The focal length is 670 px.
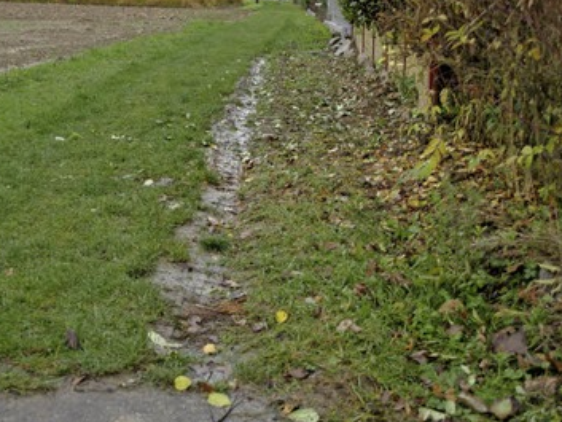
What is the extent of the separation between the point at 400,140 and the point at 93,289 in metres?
4.46

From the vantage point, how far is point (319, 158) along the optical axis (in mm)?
7529

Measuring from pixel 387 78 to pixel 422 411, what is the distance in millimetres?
8417

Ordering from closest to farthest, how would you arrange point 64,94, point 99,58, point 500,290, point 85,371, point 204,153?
point 85,371 → point 500,290 → point 204,153 → point 64,94 → point 99,58

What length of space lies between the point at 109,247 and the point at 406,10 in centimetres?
431

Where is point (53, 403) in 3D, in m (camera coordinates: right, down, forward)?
(-1.11, 0.94, 3.24)

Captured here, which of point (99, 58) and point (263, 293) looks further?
point (99, 58)

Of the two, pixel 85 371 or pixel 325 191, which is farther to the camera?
pixel 325 191

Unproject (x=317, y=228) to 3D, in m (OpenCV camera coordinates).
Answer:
(0.29, 0.14, 5.44)

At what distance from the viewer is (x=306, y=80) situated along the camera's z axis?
45.4ft

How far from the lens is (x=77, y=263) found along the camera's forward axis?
4.69 meters

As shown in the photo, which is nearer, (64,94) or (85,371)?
(85,371)

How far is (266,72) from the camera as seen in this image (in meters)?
15.7

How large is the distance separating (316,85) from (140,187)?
730 centimetres

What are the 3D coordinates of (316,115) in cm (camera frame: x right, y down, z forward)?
(52, -143, 1004)

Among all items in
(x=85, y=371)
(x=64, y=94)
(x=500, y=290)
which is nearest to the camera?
(x=85, y=371)

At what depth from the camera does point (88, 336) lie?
377cm

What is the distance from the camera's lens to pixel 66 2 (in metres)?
51.2

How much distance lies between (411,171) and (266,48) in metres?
15.3

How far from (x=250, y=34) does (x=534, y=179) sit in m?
21.5

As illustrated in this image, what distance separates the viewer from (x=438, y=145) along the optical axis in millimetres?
4498

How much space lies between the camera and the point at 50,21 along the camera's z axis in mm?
30588

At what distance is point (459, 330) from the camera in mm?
3846
